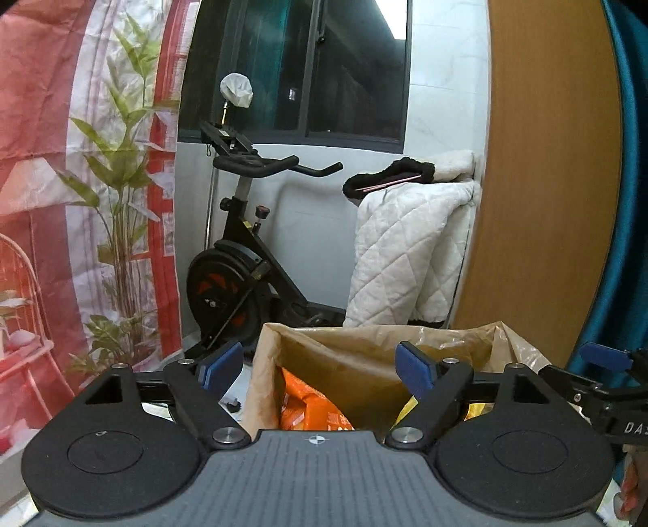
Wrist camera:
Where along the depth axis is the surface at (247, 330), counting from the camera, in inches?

48.3

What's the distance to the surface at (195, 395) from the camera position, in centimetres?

7.5

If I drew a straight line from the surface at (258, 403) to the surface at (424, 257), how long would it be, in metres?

0.597

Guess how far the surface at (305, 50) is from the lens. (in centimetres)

123.9

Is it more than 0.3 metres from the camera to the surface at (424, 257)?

yep

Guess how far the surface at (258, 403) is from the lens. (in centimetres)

19.5

